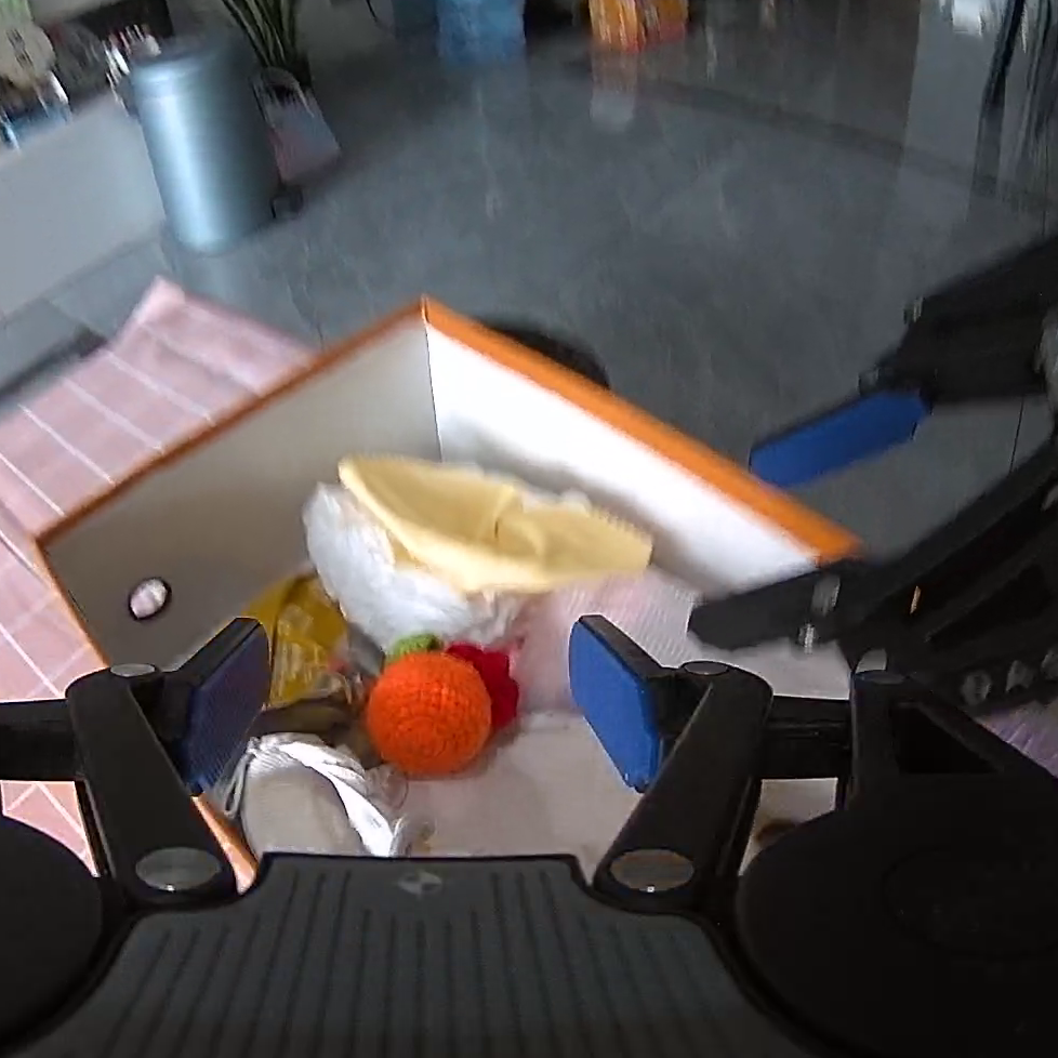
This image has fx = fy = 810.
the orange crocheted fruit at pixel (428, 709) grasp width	3.9 centimetres
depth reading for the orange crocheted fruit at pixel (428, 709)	24.0 centimetres
